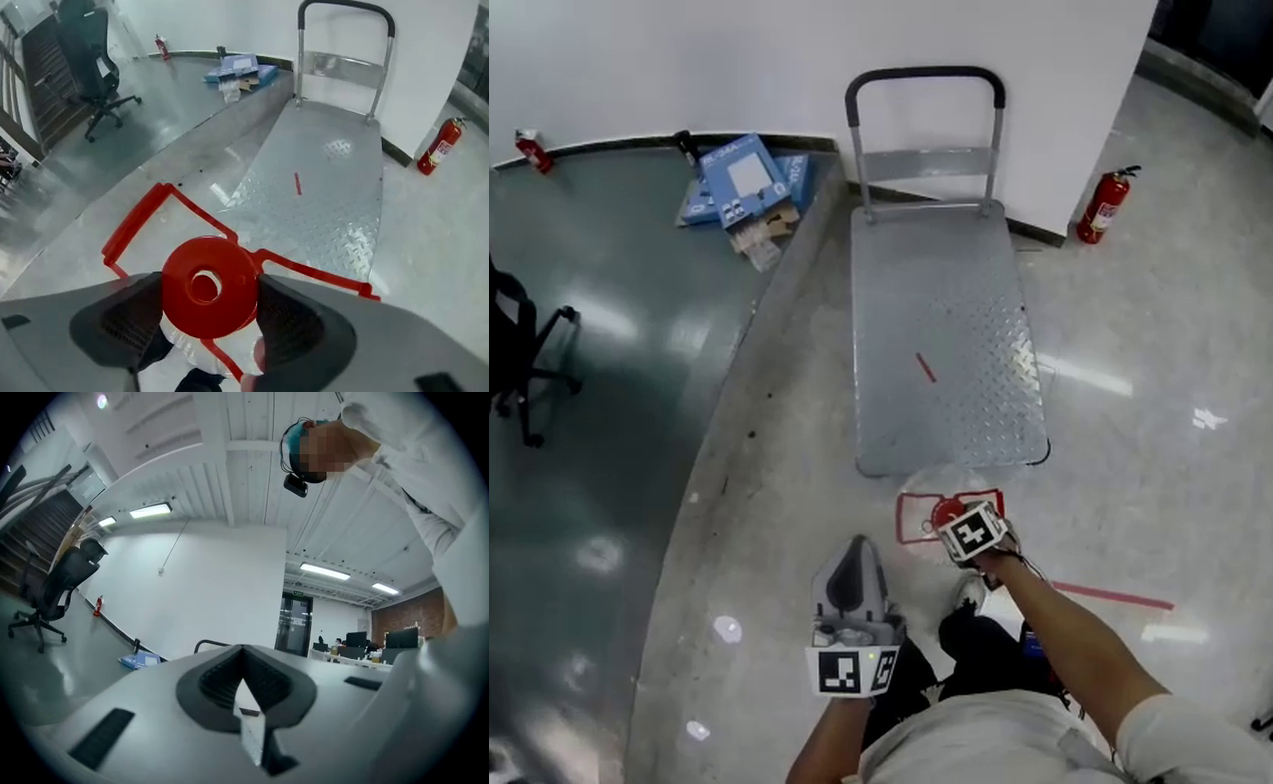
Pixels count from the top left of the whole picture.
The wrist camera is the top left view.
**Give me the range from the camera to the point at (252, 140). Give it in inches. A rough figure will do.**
approx. 46 in

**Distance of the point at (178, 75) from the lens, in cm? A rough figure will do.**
approx. 147 cm

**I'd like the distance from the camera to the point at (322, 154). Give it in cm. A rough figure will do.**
approx. 81 cm

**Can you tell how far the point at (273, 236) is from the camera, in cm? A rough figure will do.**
approx. 63 cm

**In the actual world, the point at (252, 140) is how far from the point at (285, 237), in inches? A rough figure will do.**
approx. 31 in

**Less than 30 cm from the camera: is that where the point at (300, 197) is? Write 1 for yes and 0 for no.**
0

